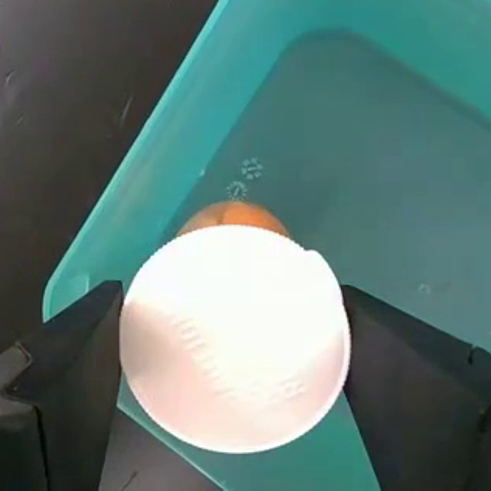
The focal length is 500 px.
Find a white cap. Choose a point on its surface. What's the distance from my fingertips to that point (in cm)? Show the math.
Where the fingertips would meet: pixel (230, 304), depth ~ 11.0 cm
White cap: pixel (234, 338), depth ~ 9.2 cm
Forward = object depth - fingertip depth = 9.2 - 11.0 = -1.8 cm
Right of the fingertips ~ -0.1 cm
Down from the fingertips ~ 0.3 cm
Total distance = sqrt(forward**2 + right**2 + down**2) = sqrt((-1.8)**2 + (-0.1)**2 + 0.3**2) = 1.8 cm
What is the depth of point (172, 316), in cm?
9.3
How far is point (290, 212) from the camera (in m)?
0.172
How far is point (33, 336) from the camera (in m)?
0.079
